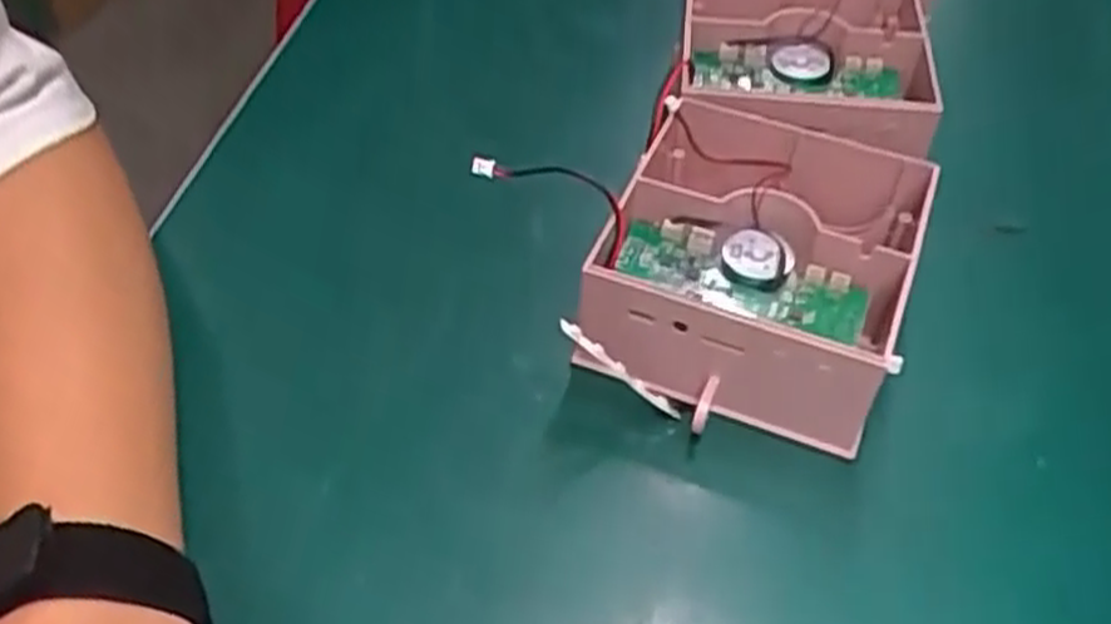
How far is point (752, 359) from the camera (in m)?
0.325
